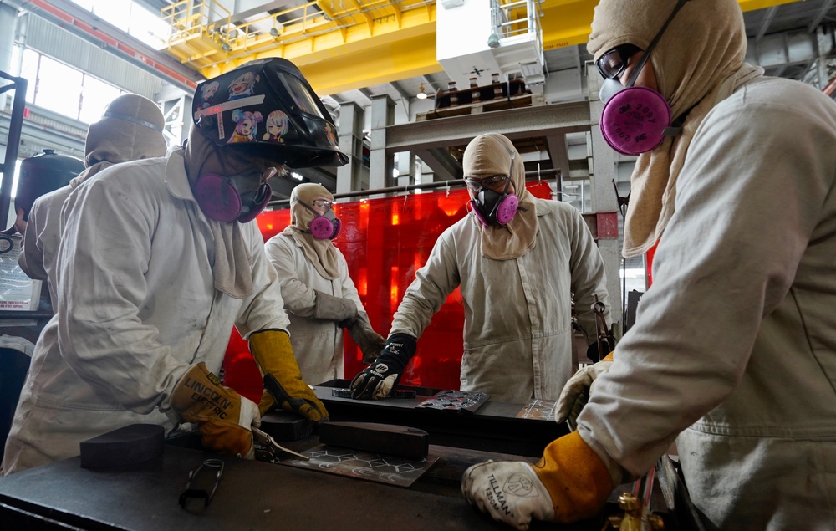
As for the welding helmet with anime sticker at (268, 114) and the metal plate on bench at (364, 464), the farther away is the welding helmet with anime sticker.
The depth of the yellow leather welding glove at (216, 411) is 87.8 centimetres.
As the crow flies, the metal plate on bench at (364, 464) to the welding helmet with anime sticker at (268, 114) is 66.1 centimetres.
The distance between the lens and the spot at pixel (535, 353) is 149.6 centimetres.
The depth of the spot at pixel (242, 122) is 102.7 centimetres.
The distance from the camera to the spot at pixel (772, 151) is 57.7 centimetres.
